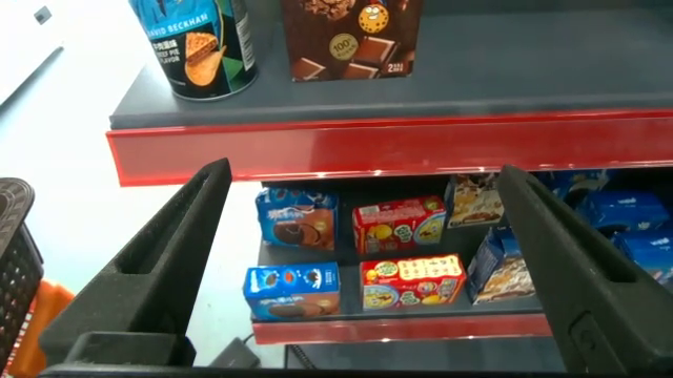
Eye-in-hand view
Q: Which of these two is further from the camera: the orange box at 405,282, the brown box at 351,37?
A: orange box
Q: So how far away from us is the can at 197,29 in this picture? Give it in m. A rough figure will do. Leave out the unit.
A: 0.22
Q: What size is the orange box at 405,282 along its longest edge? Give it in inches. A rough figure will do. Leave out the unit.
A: 6
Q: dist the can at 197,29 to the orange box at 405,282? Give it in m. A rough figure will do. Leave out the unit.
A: 0.42
